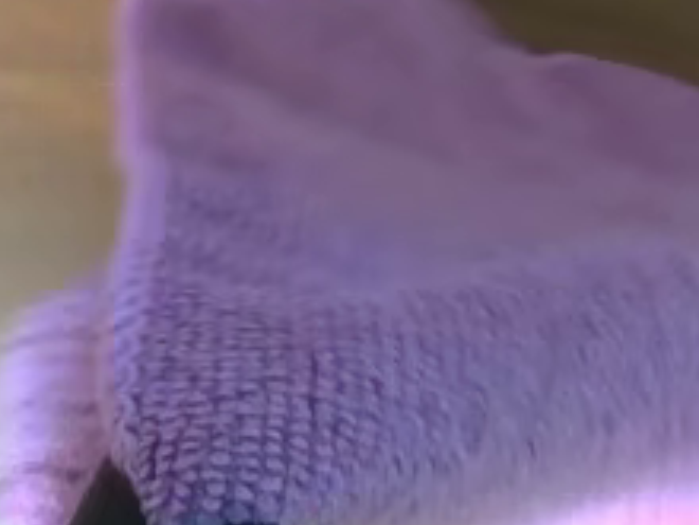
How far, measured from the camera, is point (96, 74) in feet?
0.906

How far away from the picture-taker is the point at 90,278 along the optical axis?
0.279 m

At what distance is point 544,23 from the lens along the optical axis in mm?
302

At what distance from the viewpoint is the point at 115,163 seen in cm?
27.9

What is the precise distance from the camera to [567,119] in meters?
0.291

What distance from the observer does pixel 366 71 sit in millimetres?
275

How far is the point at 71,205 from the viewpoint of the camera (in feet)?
0.908

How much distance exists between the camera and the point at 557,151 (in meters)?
0.285

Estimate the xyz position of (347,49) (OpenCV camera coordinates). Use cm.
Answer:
(-0.1, -5.7, 27.5)

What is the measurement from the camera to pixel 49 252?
27.6 cm
